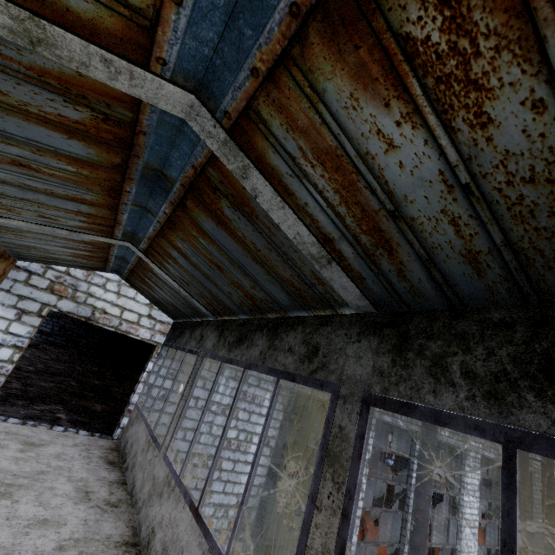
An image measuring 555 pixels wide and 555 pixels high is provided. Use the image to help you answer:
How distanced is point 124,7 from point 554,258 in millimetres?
2014

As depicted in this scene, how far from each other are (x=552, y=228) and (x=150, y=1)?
1.79m

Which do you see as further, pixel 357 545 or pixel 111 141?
pixel 357 545

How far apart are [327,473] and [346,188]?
5.78ft

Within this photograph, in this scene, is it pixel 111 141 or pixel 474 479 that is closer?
pixel 111 141

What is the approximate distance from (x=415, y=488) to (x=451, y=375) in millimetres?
12370

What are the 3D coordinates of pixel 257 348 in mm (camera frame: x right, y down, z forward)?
(-225, 816, 3203)

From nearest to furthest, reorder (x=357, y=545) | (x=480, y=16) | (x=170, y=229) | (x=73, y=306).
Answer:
1. (x=480, y=16)
2. (x=170, y=229)
3. (x=73, y=306)
4. (x=357, y=545)

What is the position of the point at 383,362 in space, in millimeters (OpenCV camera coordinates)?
(699, 557, 1827)

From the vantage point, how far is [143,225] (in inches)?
132

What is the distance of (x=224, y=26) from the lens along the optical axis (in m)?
1.16

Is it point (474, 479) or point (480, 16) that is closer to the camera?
point (480, 16)

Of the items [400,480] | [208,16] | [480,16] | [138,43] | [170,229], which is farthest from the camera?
[400,480]

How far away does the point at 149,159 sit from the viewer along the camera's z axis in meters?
2.09

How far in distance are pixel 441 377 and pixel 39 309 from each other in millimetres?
7398

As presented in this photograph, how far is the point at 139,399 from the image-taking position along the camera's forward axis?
659 cm

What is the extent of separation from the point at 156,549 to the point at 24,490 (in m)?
2.10

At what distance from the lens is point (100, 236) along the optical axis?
3.93m

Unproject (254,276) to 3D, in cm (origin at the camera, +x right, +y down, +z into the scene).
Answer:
(-23, -1, 275)

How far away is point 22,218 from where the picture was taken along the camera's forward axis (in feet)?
11.2

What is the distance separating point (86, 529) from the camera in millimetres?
3311

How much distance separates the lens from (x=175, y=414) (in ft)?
14.1

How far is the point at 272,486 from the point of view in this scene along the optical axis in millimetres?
20156
